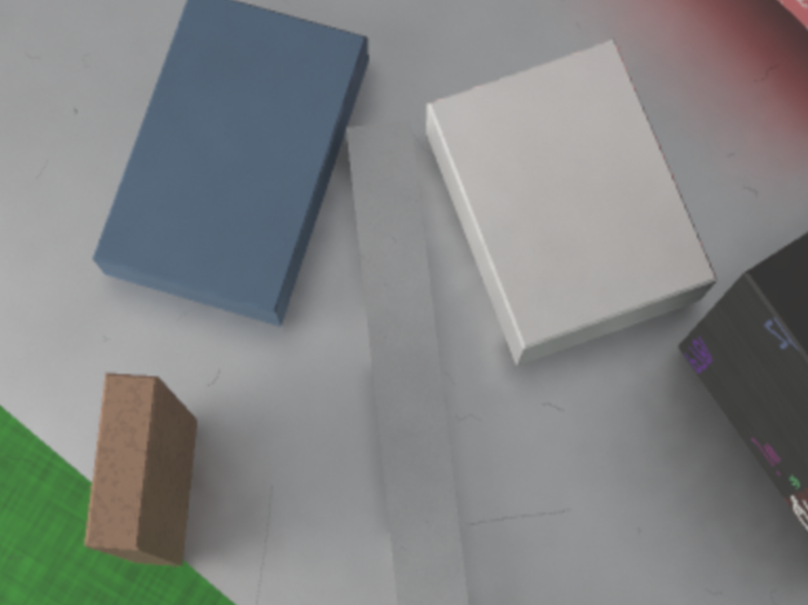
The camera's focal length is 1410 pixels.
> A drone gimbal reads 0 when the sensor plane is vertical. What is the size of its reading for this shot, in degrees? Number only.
76
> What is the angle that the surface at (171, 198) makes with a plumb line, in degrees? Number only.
90
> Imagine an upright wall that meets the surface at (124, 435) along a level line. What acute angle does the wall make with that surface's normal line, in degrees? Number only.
0
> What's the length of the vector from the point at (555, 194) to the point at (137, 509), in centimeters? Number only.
14.7
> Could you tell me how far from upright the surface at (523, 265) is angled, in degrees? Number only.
90
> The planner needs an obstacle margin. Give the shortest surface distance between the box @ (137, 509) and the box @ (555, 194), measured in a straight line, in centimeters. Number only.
9.2
